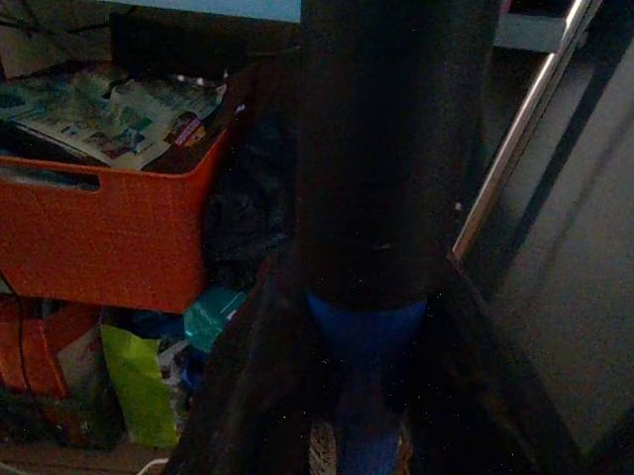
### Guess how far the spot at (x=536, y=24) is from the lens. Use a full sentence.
The range from the camera to the spot at (x=536, y=24) is 0.302 m.

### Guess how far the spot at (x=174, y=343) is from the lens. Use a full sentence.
The range from the camera to the spot at (x=174, y=343) is 0.611 m.

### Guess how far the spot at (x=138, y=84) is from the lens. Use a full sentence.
The range from the camera to the spot at (x=138, y=84) is 0.519 m.

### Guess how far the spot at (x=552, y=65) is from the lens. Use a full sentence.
The range from the camera to the spot at (x=552, y=65) is 0.325 m.

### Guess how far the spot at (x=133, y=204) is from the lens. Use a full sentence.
The range from the camera to the spot at (x=133, y=204) is 0.396 m.

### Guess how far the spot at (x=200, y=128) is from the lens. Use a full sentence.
The range from the camera to the spot at (x=200, y=128) is 0.484 m.

